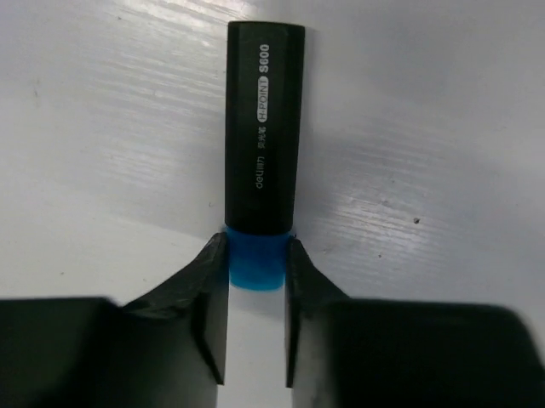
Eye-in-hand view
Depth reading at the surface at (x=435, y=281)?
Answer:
15.4 cm.
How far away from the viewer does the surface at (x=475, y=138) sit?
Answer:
12.3 cm.
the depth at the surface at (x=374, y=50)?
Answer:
11.1 cm.
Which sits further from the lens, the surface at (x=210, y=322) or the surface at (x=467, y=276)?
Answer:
The surface at (x=467, y=276).
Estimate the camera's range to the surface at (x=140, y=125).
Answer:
12.6 cm.
